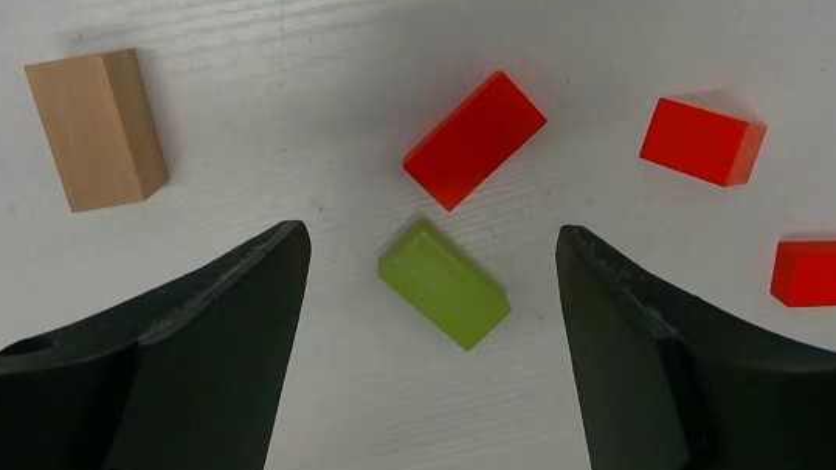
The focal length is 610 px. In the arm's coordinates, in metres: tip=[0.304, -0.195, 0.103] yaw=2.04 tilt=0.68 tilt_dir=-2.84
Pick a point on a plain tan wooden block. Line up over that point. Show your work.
Plain tan wooden block: at (93, 104)
Going straight down, the gripper lands at: (412, 171)
Error right in the image ~ -0.102 m
Error up in the image ~ 0.026 m
Image right, in the arm's axes = (cos(yaw), sin(yaw)) = (cos(2.04), sin(2.04)) = (-0.452, 0.892)
Image up, in the arm's axes = (-sin(yaw), cos(yaw)) = (-0.892, -0.452)
Move = error right * image right + error up * image up = -0.102 * (-0.452, 0.892) + 0.026 * (-0.892, -0.452) = (0.023, -0.103) m
Target = tip + move = (0.304, -0.195) + (0.023, -0.103) = (0.327, -0.298) m
Length of the move = sqrt(0.023**2 + (-0.103)**2) = 0.106 m
Lined up to begin with (within 0.02 m)? 0.106 >= 0.02, so no
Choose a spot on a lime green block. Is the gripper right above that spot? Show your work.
Lime green block: at (424, 267)
Going straight down, the gripper lands at: (412, 171)
Error right in the image ~ 0.003 m
Error up in the image ~ -0.038 m
Image right, in the arm's axes = (cos(yaw), sin(yaw)) = (cos(2.04), sin(2.04)) = (-0.452, 0.892)
Image up, in the arm's axes = (-sin(yaw), cos(yaw)) = (-0.892, -0.452)
Move = error right * image right + error up * image up = 0.003 * (-0.452, 0.892) + (-0.038) * (-0.892, -0.452) = (0.033, 0.020) m
Target = tip + move = (0.304, -0.195) + (0.033, 0.020) = (0.337, -0.175) m
Length of the move = sqrt(0.033**2 + 0.020**2) = 0.039 m
Lined up (within 0.02 m)? 0.039 >= 0.02, so no
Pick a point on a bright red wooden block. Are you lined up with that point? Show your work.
Bright red wooden block: at (703, 143)
Going straight down, the gripper lands at: (412, 171)
Error right in the image ~ 0.107 m
Error up in the image ~ 0.010 m
Image right, in the arm's axes = (cos(yaw), sin(yaw)) = (cos(2.04), sin(2.04)) = (-0.452, 0.892)
Image up, in the arm's axes = (-sin(yaw), cos(yaw)) = (-0.892, -0.452)
Move = error right * image right + error up * image up = 0.107 * (-0.452, 0.892) + 0.010 * (-0.892, -0.452) = (-0.057, 0.091) m
Target = tip + move = (0.304, -0.195) + (-0.057, 0.091) = (0.247, -0.104) m
Length of the move = sqrt((-0.057)**2 + 0.091**2) = 0.107 m
Lined up (within 0.02 m)? 0.107 >= 0.02, so no
